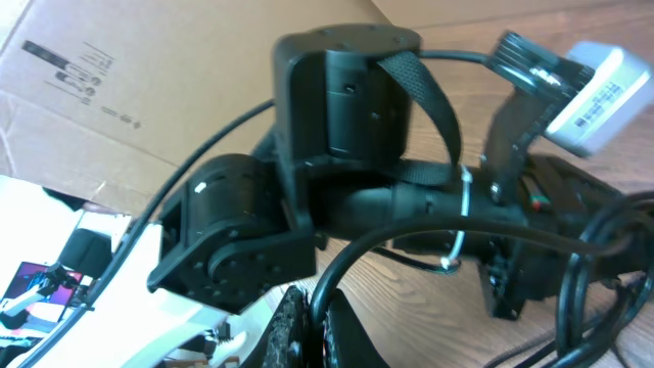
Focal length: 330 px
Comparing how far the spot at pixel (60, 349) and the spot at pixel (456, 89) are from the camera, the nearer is the spot at pixel (60, 349).
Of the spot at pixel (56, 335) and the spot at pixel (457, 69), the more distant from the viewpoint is the spot at pixel (457, 69).
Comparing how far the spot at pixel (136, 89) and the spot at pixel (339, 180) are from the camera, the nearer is the spot at pixel (339, 180).
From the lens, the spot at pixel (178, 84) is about 75.0 cm away.
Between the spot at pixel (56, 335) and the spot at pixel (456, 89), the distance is 69.6 cm.
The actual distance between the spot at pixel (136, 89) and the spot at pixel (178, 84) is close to 8.7 cm.
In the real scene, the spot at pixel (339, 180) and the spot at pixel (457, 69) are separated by 61.7 cm, point to point.
